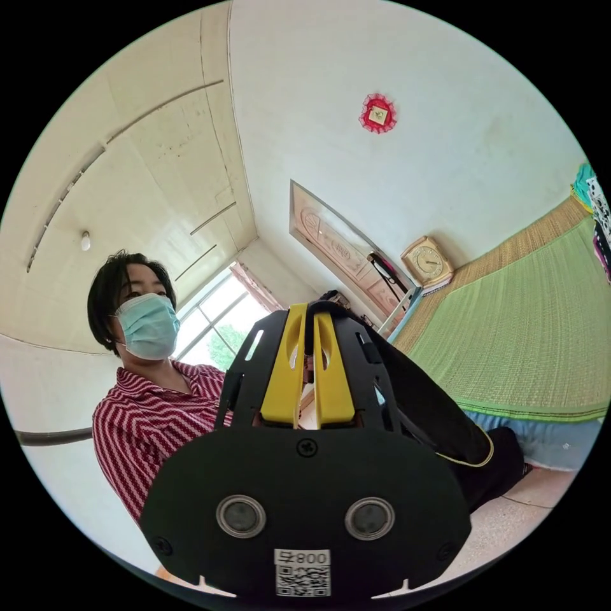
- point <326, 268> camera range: 116 in
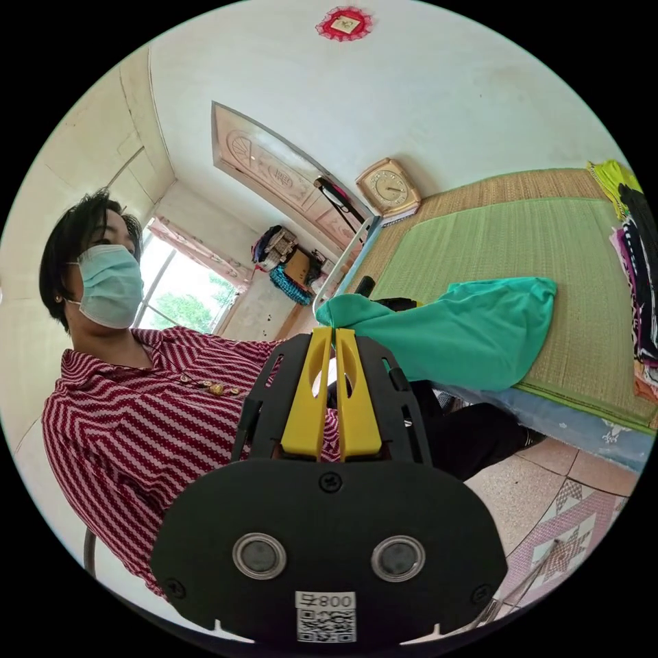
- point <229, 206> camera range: 104 in
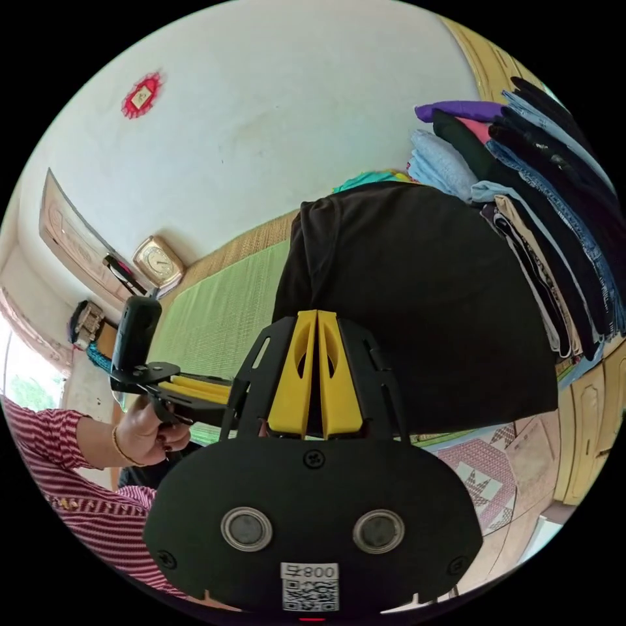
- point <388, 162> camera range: 28 in
